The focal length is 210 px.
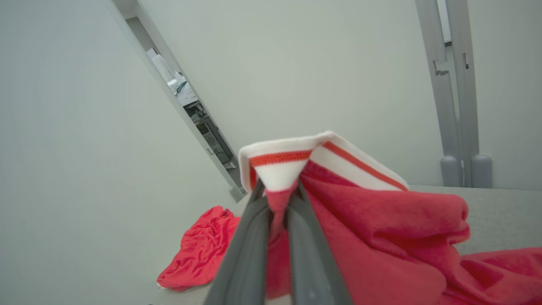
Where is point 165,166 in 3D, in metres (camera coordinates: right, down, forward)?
(-0.416, 0.055, 0.834)

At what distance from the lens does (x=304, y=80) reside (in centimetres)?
67.5

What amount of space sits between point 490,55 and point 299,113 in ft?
1.63

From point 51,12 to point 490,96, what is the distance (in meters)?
1.12

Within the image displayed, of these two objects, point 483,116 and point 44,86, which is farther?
point 44,86

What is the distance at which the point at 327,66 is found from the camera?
1.987ft

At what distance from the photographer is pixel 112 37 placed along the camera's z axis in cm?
68.1

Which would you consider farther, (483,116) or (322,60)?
(322,60)

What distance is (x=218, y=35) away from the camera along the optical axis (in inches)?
29.74

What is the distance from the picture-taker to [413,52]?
1.548 ft

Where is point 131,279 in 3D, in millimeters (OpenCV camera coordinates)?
(-511, 464, 757)

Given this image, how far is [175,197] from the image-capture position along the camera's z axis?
86.7 cm

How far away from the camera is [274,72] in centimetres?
72.2

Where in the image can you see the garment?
(382, 231)

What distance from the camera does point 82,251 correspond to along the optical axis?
0.65m

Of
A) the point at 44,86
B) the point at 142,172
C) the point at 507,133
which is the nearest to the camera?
the point at 507,133

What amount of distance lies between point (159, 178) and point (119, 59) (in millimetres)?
440

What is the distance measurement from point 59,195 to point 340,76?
869 mm
